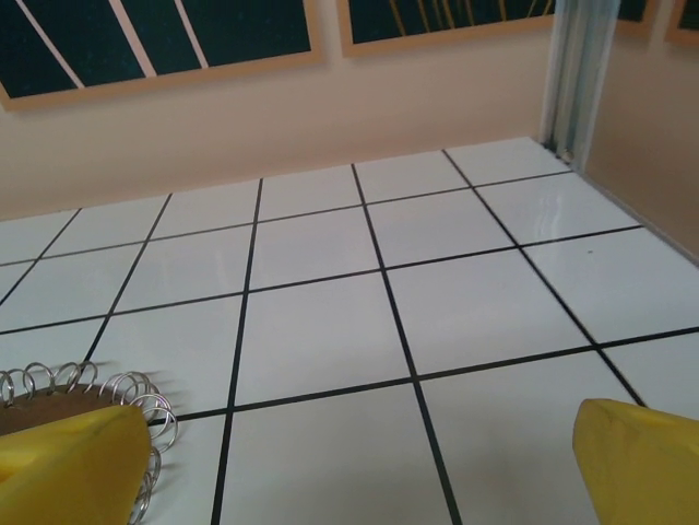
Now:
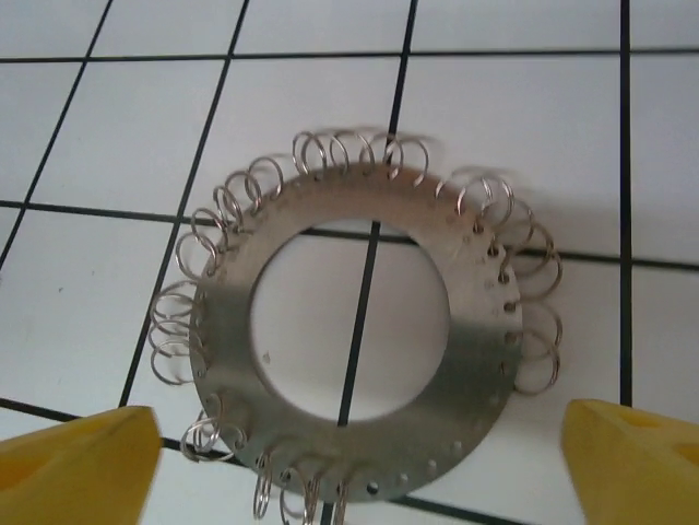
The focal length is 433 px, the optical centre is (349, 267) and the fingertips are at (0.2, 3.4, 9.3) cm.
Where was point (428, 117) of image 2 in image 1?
[112, 349]
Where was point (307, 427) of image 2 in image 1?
out of view
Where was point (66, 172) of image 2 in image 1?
out of view
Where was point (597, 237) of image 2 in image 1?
[213, 401]
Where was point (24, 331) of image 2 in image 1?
out of view
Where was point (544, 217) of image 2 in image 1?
[179, 395]
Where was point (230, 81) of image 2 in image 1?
out of view
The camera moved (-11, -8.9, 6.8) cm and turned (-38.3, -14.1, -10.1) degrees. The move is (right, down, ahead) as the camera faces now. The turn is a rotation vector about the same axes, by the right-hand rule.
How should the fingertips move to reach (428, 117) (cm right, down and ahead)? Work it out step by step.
In image 1: (112, 349)
Lens distortion: small
Without the rotation = (112, 349) rotated by (38.3, 14.1, 10.1) degrees = (234, 10)
Parallax in x = 234 - 428 = -194 px
Pixels from centre = 234 - 349 = -115 px
Depth = (focal length * move right - pixels from centre * move ahead) / parallax = (433 * (-11) - (-115) * 6.8) / (-194) = (-4763 - (-782)) / (-194) = -3981 / (-194) = 20.5 cm
Right of the camera = (x - centre x) * depth / focal length = (428 - 349) * 20.5 / 433 = 3.7 cm
Down from the camera = (y - centre y) * depth / focal length = (117 - 267) * 20.5 / 433 = -7.1 cm
Offset = (right, down, depth) - fingertips = (3.7, -7.1, 20.5) - (0.2, 3.4, 9.3) = (3.5, -10.5, 11.2) cm
Would the fingertips close on that exact spot? no
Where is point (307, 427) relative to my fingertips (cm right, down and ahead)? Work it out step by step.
In image 1: out of view, so can't triangulate
Depth by eye: about 17.0 cm
Right of the camera = (x - centre x) * depth / focal length = (307 - 349) * 17.0 / 433 = -1.6 cm
Down from the camera = (y - centre y) * depth / focal length = (427 - 267) * 17.0 / 433 = 6.3 cm
Offset = (right, down, depth) - fingertips = (-1.6, 6.3, 17.0) - (0.2, 3.4, 9.3) = (-1.8, 2.9, 7.7) cm
Would the fingertips close on that exact spot? no
